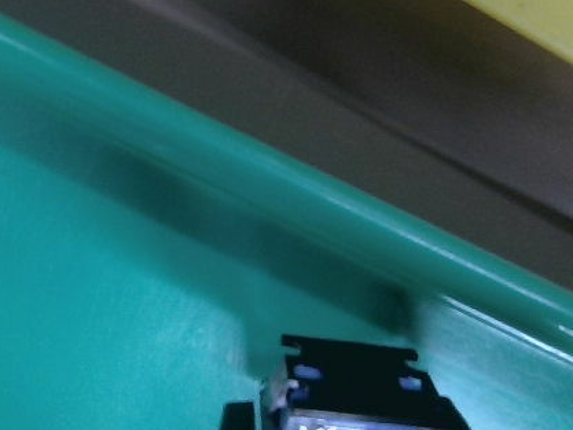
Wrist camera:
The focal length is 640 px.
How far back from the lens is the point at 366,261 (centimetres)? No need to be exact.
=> 16
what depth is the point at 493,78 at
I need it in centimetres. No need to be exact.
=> 15
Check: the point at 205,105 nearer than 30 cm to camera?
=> Yes
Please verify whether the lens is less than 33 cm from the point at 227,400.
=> Yes
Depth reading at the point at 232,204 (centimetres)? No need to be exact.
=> 16
